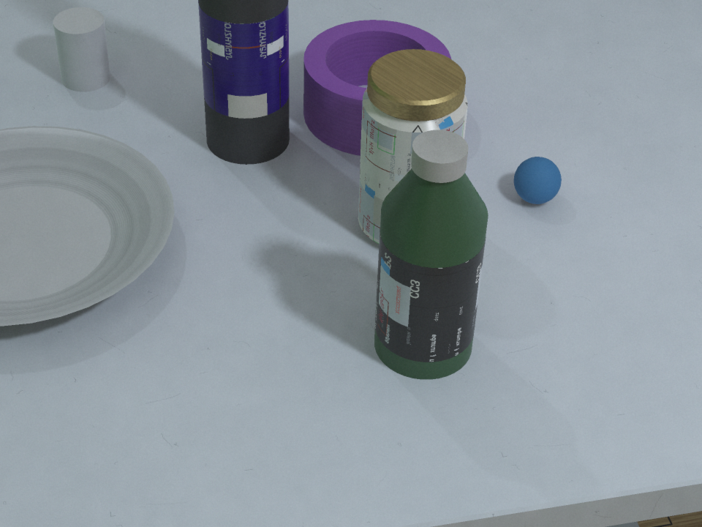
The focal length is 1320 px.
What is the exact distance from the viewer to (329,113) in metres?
0.936

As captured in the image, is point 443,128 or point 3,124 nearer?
point 443,128

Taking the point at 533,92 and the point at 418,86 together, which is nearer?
the point at 418,86

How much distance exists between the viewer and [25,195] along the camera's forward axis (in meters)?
0.898

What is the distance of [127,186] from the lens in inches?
35.13

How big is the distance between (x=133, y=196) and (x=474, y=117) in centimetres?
26.6

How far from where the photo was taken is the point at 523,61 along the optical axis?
1.044m

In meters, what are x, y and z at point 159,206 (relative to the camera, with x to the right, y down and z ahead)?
(-0.125, -0.037, 0.867)

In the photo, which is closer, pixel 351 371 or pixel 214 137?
pixel 351 371

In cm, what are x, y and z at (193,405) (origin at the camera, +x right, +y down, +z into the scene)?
(-9.1, 8.2, 76.5)

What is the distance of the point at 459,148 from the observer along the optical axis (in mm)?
706

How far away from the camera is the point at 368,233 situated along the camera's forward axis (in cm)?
87.0

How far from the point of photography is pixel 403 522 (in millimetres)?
707

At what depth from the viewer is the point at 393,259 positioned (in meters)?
0.735

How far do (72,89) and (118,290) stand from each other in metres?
0.255

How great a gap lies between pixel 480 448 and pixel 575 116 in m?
0.337

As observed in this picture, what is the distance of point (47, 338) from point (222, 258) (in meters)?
0.126

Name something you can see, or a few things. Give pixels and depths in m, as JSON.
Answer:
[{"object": "bottle", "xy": [430, 262], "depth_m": 0.723}]
